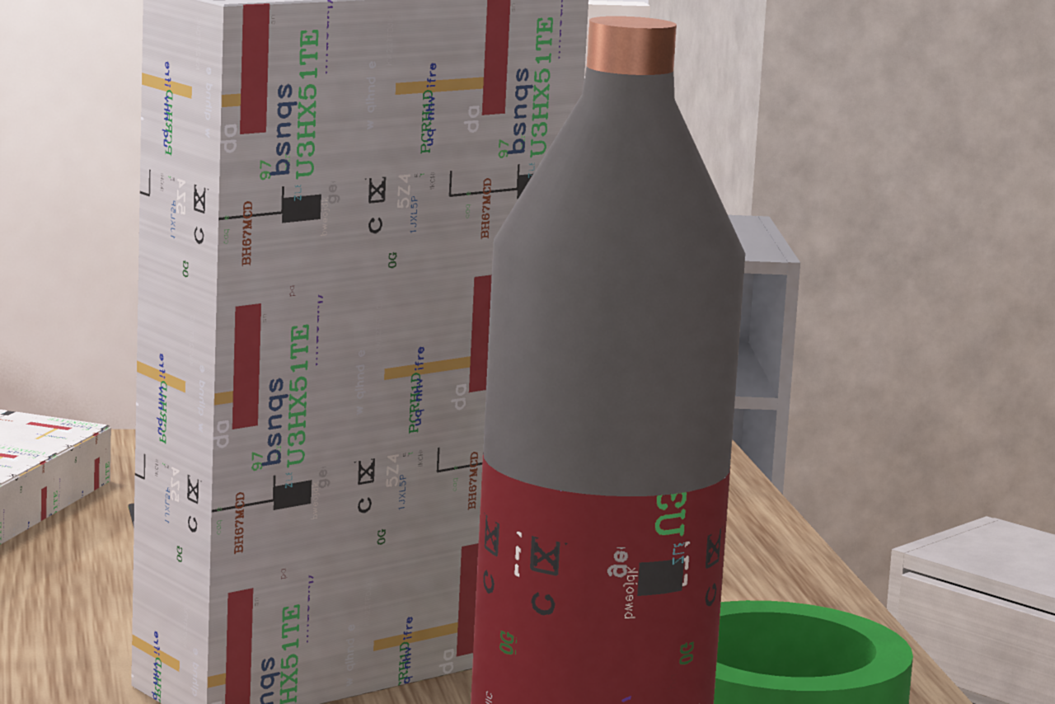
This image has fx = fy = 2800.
The z-distance from the camera to the spot at (25, 504) is 137 centimeters.
Of the spot at (181, 621) and the bottle at (609, 402), the more distant from the viewpoint is the spot at (181, 621).
Between the spot at (63, 472) and the spot at (489, 532), the one that comes first in depth is the spot at (489, 532).
